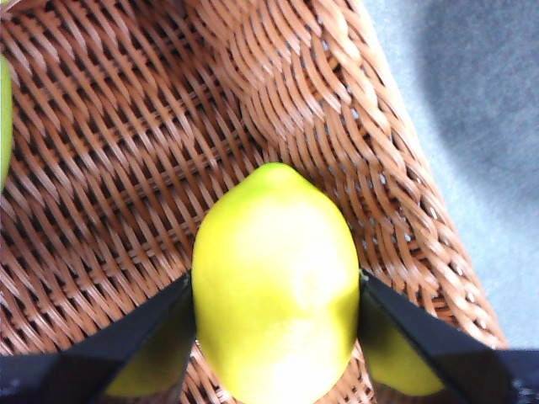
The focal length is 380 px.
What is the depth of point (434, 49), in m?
0.181
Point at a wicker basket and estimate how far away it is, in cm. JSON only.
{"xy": [152, 103], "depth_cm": 14.7}
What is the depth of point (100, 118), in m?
0.143
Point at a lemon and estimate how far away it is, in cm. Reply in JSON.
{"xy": [275, 273], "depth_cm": 10.2}
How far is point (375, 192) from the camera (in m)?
0.124
